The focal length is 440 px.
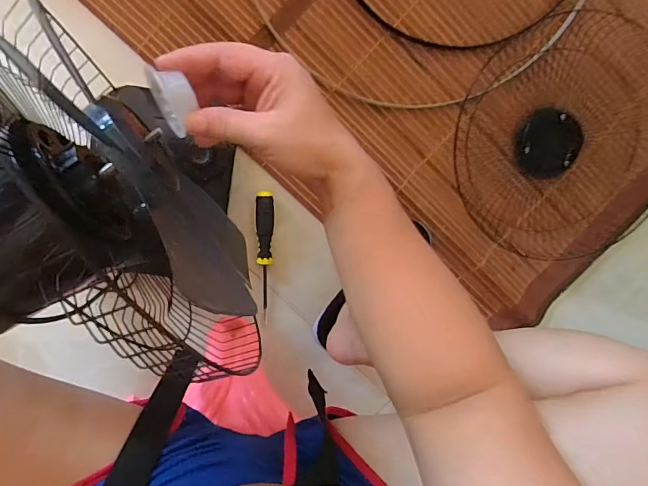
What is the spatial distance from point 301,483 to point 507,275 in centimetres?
49.9

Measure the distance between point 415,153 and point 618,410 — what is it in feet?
1.404

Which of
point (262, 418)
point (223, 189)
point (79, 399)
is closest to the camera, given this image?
point (79, 399)

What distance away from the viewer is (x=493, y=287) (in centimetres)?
72.2

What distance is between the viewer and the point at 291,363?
68.8 centimetres

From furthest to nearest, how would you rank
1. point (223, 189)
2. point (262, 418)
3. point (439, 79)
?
point (439, 79) → point (223, 189) → point (262, 418)

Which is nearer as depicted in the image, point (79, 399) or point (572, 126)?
point (79, 399)

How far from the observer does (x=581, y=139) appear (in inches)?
28.49

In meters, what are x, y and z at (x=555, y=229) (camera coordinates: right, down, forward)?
(0.355, -0.021, 0.743)

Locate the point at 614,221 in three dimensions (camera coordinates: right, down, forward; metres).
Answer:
(0.450, -0.033, 0.762)

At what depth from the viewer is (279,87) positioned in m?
0.281

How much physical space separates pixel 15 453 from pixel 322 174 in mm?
298

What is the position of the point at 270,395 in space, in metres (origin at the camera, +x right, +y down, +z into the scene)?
(-0.071, 0.197, 0.563)

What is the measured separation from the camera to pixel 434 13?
0.665 m

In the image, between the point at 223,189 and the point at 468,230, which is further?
the point at 468,230

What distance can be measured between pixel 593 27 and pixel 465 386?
2.071ft

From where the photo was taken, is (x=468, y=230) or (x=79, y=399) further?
(x=468, y=230)

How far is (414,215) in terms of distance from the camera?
2.261 ft

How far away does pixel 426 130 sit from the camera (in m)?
0.685

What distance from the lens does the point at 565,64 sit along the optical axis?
0.704 m

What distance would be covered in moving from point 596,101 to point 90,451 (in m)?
0.813

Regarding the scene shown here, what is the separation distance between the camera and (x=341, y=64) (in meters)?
0.646

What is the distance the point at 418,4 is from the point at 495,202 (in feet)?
1.026
